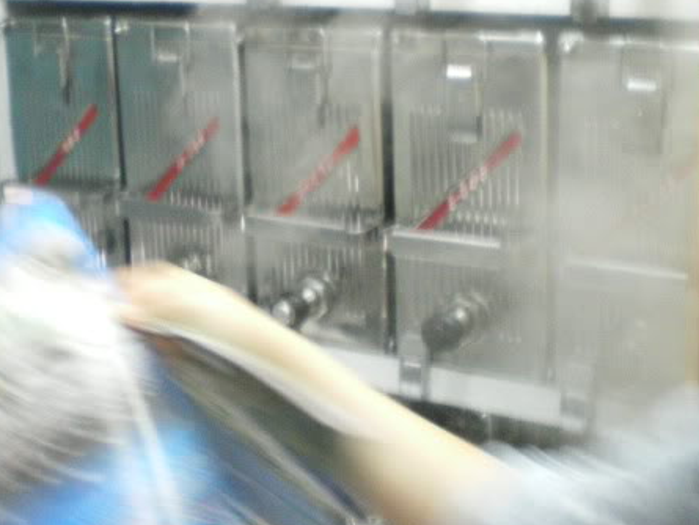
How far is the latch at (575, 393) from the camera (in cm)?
141.5
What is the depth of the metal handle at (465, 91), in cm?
139.8
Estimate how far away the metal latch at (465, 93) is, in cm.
139.8
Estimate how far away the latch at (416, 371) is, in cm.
151.6
